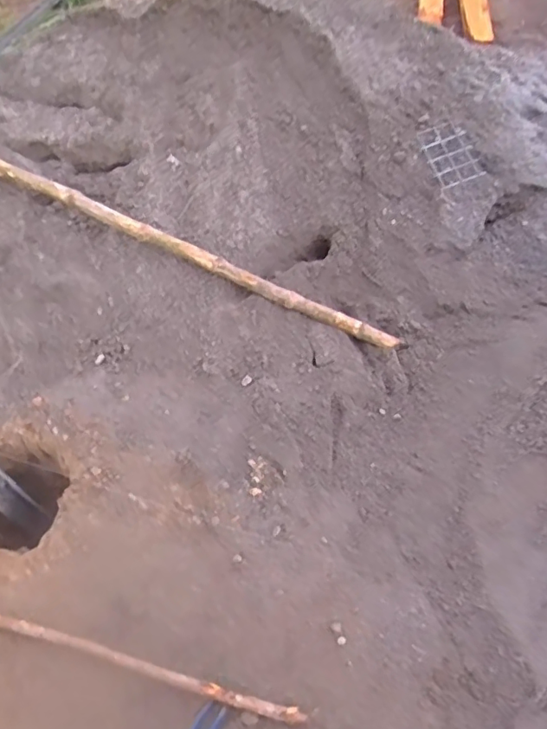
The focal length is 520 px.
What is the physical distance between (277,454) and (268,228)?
2.424ft

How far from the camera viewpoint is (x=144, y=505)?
1.537 metres

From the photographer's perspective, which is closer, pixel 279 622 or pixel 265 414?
pixel 279 622

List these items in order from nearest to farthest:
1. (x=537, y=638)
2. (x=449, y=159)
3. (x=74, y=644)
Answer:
(x=537, y=638) → (x=74, y=644) → (x=449, y=159)

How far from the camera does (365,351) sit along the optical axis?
66.72 inches

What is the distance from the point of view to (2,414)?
1.684 m

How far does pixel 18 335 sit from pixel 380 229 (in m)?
1.228

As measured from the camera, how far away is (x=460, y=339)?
5.445 feet

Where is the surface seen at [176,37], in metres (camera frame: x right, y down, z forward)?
(-0.299, -1.013, 1.625)

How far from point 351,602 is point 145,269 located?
47.40 inches

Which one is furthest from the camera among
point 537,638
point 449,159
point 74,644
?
point 449,159

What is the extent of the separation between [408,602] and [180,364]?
38.40 inches

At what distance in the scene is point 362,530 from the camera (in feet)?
4.758

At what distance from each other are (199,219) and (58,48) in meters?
0.724

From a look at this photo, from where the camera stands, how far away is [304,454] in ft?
5.064

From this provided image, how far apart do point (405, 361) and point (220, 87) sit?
111.6 centimetres

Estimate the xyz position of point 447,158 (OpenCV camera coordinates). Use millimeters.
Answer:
(563, -667, 1701)

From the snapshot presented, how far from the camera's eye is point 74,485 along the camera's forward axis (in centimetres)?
157.0

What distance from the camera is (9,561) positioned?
153.5 centimetres

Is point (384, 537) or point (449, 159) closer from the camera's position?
point (384, 537)

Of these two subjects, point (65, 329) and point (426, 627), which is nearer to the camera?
point (426, 627)

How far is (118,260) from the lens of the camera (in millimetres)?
1782

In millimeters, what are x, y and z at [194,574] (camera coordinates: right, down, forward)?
(-215, 571, 1426)
